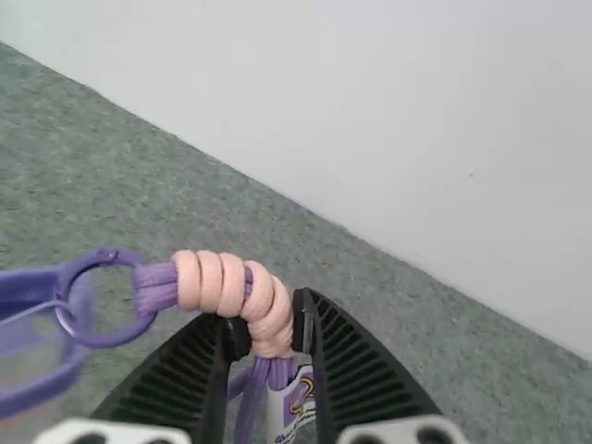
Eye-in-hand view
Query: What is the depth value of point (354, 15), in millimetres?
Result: 350
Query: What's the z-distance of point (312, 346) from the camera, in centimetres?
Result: 11.2
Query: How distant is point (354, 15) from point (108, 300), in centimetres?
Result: 30.5
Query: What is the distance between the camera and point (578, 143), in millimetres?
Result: 364
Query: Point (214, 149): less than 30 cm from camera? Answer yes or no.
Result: no
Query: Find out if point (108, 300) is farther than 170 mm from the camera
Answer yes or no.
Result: yes
